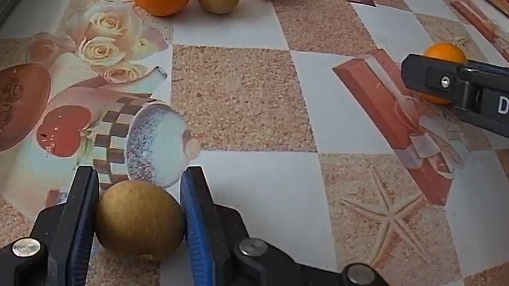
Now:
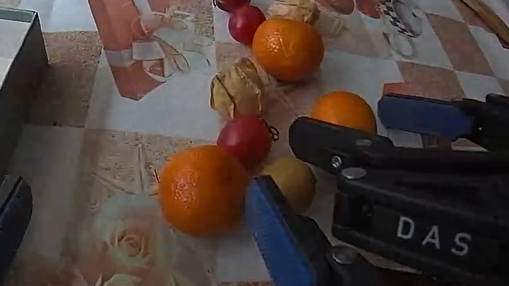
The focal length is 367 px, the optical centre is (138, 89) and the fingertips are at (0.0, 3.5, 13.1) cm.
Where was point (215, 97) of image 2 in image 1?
out of view
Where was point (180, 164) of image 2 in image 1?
out of view
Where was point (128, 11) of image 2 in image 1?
out of view
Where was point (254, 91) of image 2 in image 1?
out of view
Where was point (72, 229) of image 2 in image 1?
[67, 18]
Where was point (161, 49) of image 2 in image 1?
out of view
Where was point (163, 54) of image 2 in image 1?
out of view
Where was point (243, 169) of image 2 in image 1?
out of view
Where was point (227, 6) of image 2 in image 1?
out of view
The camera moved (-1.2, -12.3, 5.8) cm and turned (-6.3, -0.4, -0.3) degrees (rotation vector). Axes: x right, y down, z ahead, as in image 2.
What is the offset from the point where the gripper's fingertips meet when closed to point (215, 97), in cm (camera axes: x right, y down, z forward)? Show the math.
Same point in image 1: out of view, so can't triangulate
Depth: about 17.2 cm
Right of the camera = (x - centre x) * depth / focal length = (215 - 138) * 17.2 / 367 = 3.6 cm
Down from the camera = (y - centre y) * depth / focal length = (97 - 89) * 17.2 / 367 = 0.4 cm
Offset = (right, down, depth) - fingertips = (3.6, 0.4, 17.2) - (0.0, 3.5, 13.1) = (3.6, -3.1, 4.1) cm
Between the fingers? no
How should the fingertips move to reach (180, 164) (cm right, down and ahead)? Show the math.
Same point in image 1: out of view, so can't triangulate
Depth: about 13.3 cm
Right of the camera = (x - centre x) * depth / focal length = (180 - 138) * 13.3 / 367 = 1.5 cm
Down from the camera = (y - centre y) * depth / focal length = (164 - 89) * 13.3 / 367 = 2.7 cm
Offset = (right, down, depth) - fingertips = (1.5, 2.7, 13.3) - (0.0, 3.5, 13.1) = (1.5, -0.8, 0.2) cm
Between the fingers? yes
